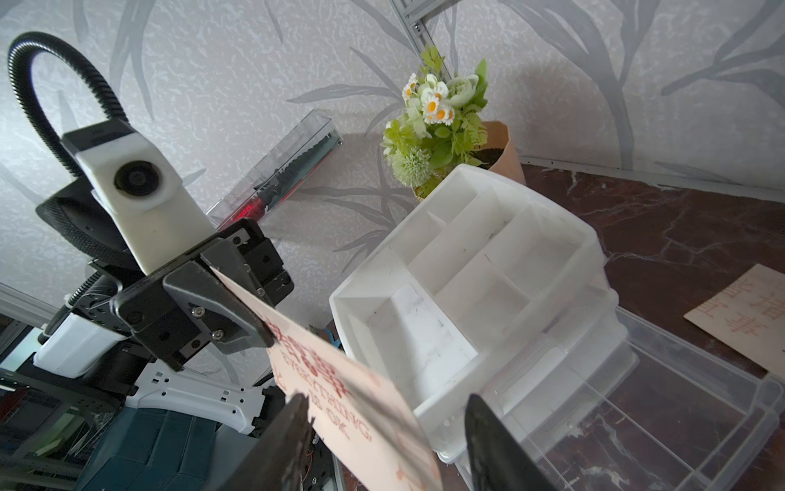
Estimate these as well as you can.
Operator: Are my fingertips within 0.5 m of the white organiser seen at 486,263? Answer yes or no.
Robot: Yes.
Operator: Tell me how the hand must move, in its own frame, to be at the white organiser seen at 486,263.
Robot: Right: 0.099 m; down: 0.046 m; forward: 0.173 m.
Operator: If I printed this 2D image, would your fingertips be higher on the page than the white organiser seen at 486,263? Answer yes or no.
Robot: No.
